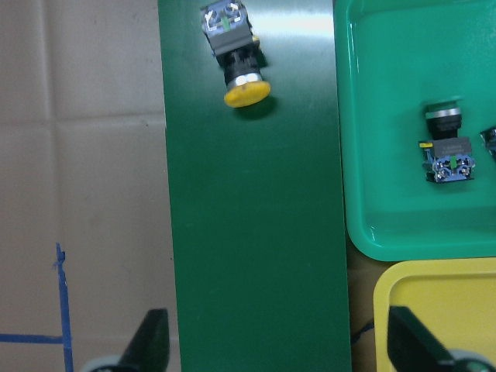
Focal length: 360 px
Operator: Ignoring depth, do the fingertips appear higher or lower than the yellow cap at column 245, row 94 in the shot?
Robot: lower
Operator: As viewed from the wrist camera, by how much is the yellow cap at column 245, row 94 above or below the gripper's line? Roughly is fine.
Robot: up: 0.12 m
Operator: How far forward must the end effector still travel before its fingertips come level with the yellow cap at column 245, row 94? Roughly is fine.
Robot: ~0.13 m
